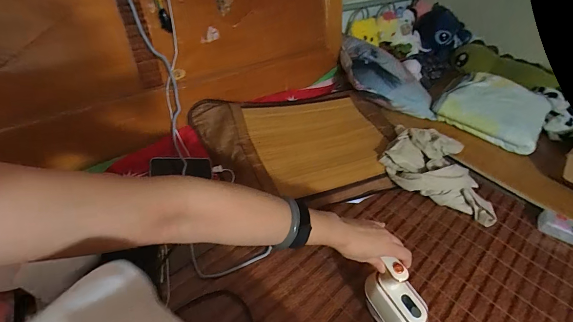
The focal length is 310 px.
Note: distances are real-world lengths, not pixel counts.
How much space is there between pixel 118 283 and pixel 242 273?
1.529 ft

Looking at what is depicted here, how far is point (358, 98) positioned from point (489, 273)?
24.20 inches

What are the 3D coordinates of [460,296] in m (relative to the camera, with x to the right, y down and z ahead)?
(0.360, 0.281, 0.641)

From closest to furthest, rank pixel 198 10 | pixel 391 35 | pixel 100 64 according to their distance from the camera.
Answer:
pixel 100 64
pixel 198 10
pixel 391 35

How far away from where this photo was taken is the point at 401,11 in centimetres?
142.4

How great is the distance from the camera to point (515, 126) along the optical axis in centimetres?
101.2

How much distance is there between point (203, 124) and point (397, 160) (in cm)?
53.8

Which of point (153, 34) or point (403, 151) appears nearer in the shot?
point (153, 34)

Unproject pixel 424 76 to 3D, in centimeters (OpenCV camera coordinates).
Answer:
(58.3, -35.8, 131.0)

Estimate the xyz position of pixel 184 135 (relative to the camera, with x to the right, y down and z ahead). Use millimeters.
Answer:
(-269, -68, 820)

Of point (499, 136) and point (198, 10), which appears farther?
point (499, 136)

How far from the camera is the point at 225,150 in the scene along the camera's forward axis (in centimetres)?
82.4

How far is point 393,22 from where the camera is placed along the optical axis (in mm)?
1354

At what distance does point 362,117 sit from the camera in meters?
0.992

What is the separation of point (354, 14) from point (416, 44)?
0.337 meters

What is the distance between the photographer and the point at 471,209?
811 mm

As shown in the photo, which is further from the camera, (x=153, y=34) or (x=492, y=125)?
(x=492, y=125)

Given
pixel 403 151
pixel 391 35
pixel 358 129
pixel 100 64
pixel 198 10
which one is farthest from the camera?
pixel 391 35

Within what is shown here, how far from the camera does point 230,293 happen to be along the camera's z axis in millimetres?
605

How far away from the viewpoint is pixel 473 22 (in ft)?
4.486

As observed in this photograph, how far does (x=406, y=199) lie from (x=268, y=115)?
45.3 centimetres

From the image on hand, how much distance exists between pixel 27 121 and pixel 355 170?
77.6 centimetres

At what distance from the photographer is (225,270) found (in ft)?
2.085
